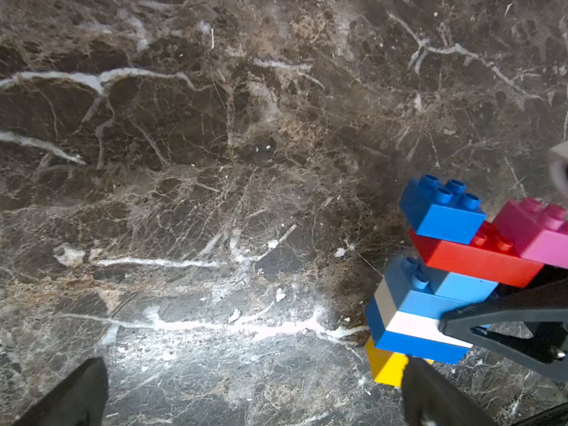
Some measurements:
Is my end effector aligned on the blue lego brick at x=444, y=214 inside 0.05 meters?
no
Does the end effector need a leftward or rightward shift to align with the joined blue brick at x=456, y=286?
right
What move do the gripper fingers need, in their own frame, to reach the pink brick at x=550, y=240 in m? A rough figure will do. Positive means right and down and forward.
[0.16, 0.00, 0.08]
Approach-axis distance from fingertips to the joined blue brick at x=456, y=286, please. In m, please. A rough figure will do.
0.08
